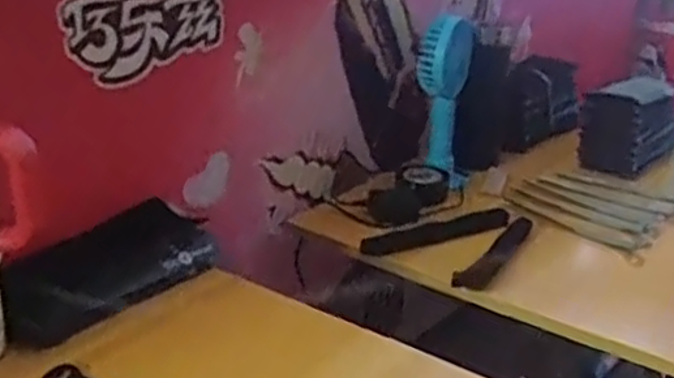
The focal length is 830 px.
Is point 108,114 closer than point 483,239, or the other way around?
point 108,114

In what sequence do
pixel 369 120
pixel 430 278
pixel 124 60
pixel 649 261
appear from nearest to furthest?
pixel 124 60, pixel 430 278, pixel 649 261, pixel 369 120

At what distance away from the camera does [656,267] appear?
989mm

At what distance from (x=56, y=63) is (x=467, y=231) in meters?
0.496

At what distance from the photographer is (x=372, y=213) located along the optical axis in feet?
3.416

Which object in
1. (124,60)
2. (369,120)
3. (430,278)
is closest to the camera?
(124,60)

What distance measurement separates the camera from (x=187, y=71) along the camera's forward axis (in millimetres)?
865

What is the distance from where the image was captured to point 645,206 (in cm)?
111.6

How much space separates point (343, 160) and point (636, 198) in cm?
42.3

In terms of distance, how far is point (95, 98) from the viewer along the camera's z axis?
783 millimetres

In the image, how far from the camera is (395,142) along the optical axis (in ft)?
3.767

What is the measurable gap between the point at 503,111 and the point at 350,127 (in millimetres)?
264

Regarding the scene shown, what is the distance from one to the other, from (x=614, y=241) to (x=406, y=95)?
0.345 meters

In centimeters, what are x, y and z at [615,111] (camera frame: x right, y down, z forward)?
(41.7, -11.7, 120.8)

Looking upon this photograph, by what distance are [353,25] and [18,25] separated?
0.433 meters

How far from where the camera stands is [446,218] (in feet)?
3.340

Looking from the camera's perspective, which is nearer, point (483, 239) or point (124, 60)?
point (124, 60)

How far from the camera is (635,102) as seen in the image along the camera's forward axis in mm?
1191

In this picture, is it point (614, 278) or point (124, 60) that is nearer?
point (124, 60)

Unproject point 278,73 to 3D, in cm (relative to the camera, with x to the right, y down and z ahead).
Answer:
(-6.6, -13.2, 96.3)

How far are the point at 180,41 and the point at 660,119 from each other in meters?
0.843

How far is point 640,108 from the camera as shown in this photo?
1219 mm

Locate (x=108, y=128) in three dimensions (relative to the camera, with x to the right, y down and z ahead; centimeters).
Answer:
(-21.7, -5.8, 81.6)
